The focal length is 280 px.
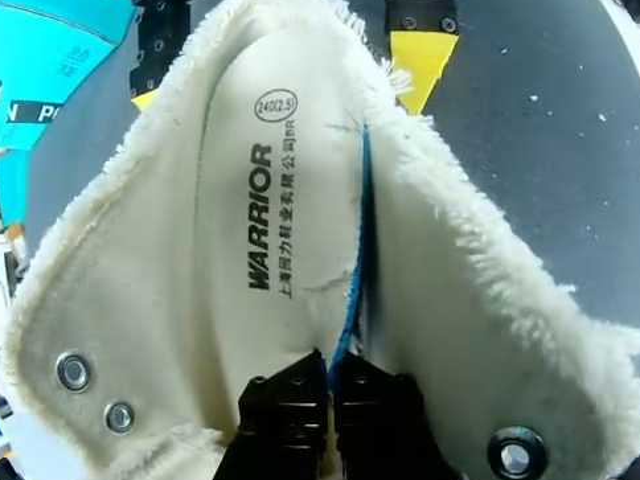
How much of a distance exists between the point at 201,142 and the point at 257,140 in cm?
2.2

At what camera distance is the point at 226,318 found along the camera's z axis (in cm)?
10.1

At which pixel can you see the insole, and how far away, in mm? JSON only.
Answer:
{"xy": [249, 206], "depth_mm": 96}

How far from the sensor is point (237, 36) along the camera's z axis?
80 mm

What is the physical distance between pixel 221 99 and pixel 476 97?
3.97 inches

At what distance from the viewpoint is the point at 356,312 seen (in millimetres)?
99

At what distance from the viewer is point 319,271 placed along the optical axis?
0.097m

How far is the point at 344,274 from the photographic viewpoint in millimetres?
95

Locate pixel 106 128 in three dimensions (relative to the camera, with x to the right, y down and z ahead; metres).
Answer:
(-0.153, -0.082, 0.145)

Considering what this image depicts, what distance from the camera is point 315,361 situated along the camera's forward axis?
0.313 ft

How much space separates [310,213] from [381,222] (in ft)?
0.078

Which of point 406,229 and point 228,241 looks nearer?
point 406,229

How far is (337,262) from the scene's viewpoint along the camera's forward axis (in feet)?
0.311

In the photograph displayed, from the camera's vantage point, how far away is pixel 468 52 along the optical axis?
9.0 cm

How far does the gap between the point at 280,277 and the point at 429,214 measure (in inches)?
2.26

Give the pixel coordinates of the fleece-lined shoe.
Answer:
(493, 312)

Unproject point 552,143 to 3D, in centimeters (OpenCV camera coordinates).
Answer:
(9.9, -4.4, 8.4)

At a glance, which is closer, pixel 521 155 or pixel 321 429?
pixel 321 429
